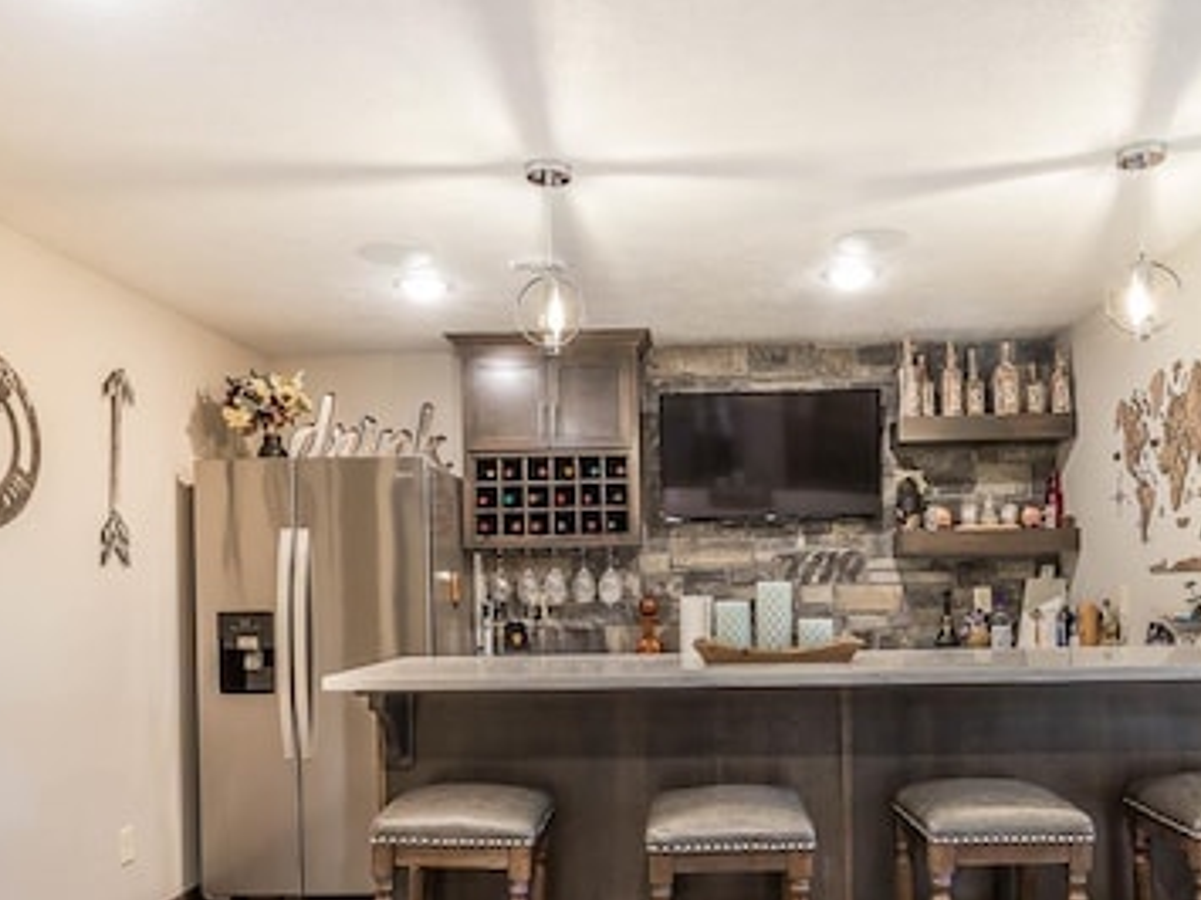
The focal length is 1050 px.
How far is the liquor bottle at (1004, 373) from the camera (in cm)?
473.0
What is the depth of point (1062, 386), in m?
4.71
